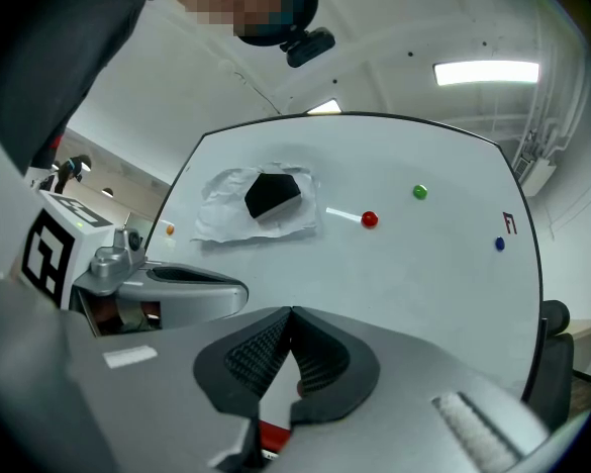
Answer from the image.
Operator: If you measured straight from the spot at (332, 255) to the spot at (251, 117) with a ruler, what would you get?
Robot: Estimated: 2.376 metres.
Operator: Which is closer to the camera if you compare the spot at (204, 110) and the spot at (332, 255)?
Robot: I'd say the spot at (332, 255).
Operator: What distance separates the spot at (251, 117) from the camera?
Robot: It's roughly 1.768 metres from the lens.
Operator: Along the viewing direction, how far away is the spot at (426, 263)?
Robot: It's 0.222 metres away.
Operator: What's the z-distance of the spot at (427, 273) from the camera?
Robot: Depth: 0.216 metres.
